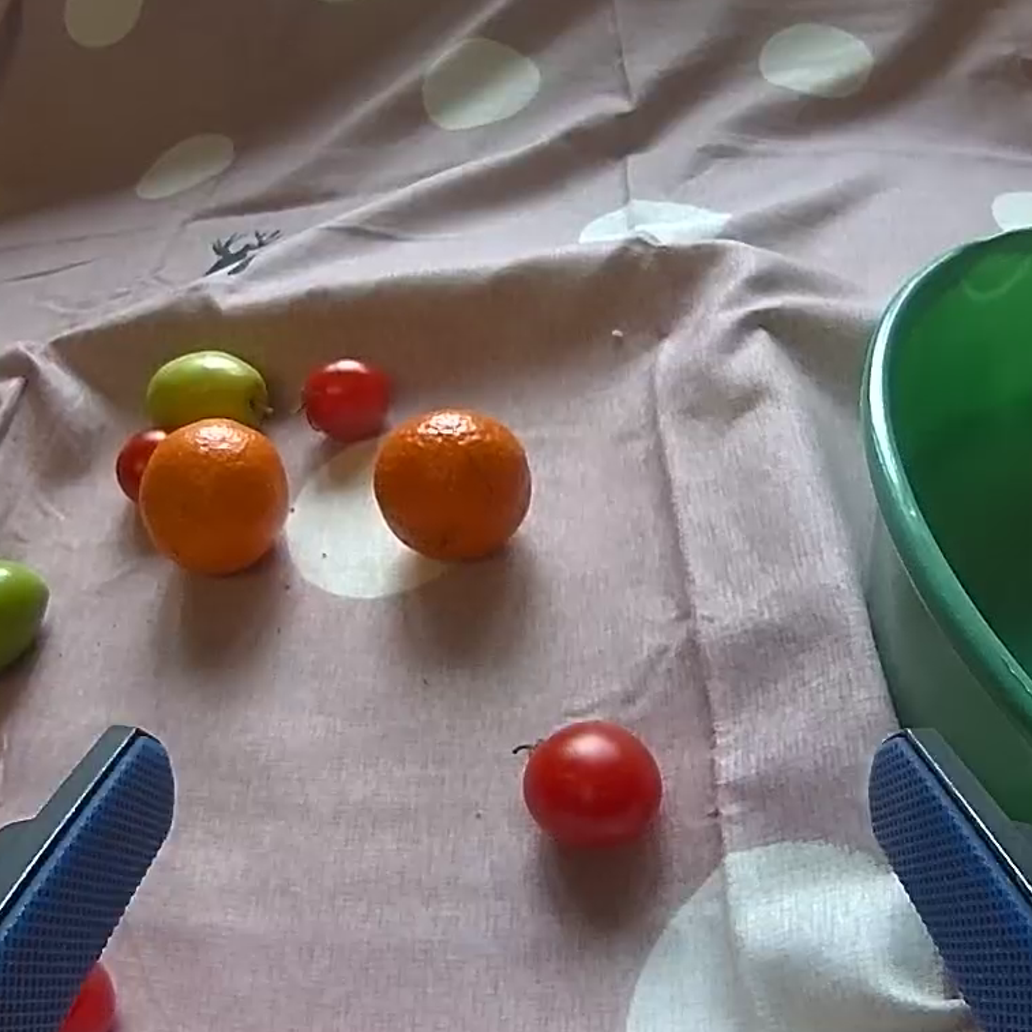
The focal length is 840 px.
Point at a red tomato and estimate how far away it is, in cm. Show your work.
Pixel: (592, 783)
Edge pixels: (522, 783), (660, 783)
Apparent size = 660 - 522 = 138 px
Physical size ≈ 2.8 cm
Depth = focal length * physical size / apparent size = 840 * 2.8 / 138 = 17.0 cm
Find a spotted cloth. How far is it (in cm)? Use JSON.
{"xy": [592, 119], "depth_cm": 40.2}
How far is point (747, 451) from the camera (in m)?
0.218
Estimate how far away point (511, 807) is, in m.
0.183
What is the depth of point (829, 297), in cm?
26.7
